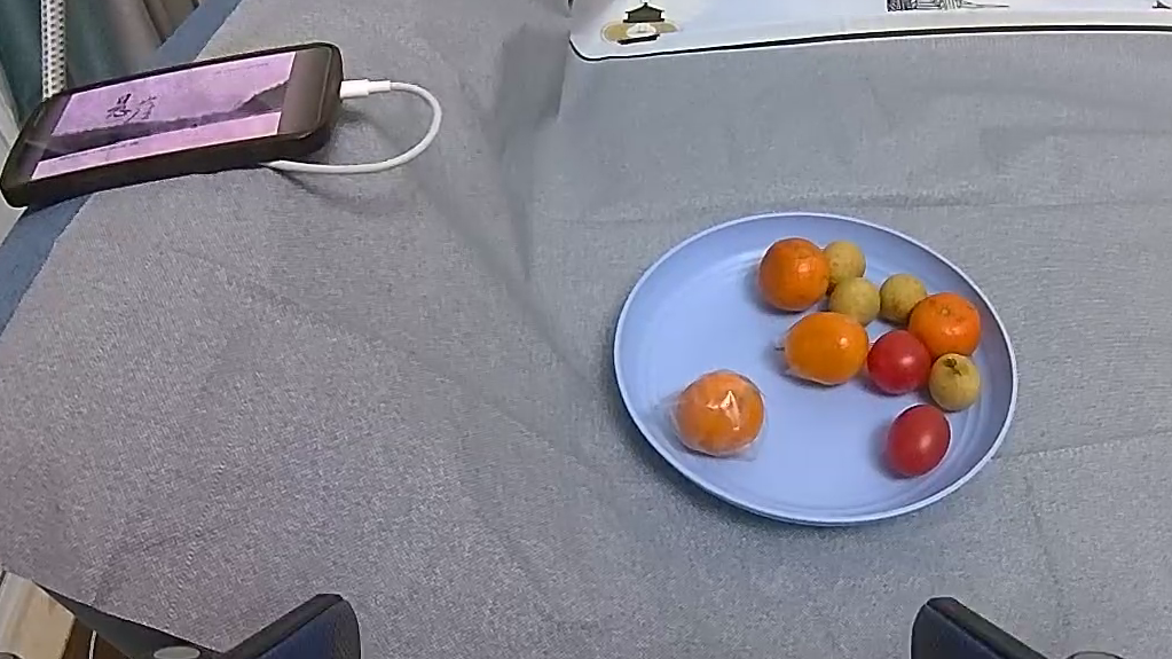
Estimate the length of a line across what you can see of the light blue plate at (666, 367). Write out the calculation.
Real size ≈ 20.1 cm
Opposite edges: (618, 320), (1014, 419)
Size in the image = √((1014 - 618)² + (419 - 320)²) = 408 px
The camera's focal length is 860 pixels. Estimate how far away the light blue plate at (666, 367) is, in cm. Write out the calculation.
Distance from the camera = focal length · real size / size in the image = 860 · 20.1 / 408 = 42.4 cm
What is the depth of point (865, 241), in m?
0.463
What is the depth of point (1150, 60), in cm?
57.5
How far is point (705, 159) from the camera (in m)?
0.541
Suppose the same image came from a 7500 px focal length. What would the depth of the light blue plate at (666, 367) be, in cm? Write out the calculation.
Distance from the camera = focal length · real size / size in the image = 7500 · 20.1 / 408 = 369.5 cm
